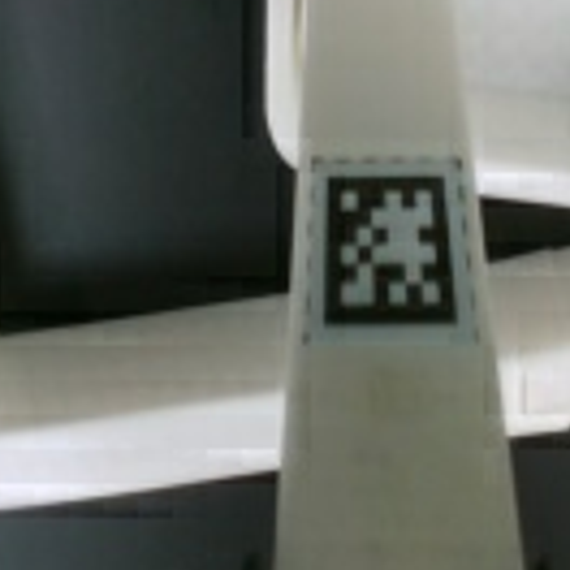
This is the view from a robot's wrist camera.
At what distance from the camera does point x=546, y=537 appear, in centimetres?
About 29.3 cm
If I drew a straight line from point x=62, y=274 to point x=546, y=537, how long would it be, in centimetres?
About 20.8 cm
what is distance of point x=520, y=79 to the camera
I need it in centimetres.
About 21.3 cm
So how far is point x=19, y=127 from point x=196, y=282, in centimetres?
About 6.4 cm
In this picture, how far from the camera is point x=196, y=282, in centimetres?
About 25.1 cm
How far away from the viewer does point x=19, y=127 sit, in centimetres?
About 23.2 cm
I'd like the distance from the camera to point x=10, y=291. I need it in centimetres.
About 25.6 cm
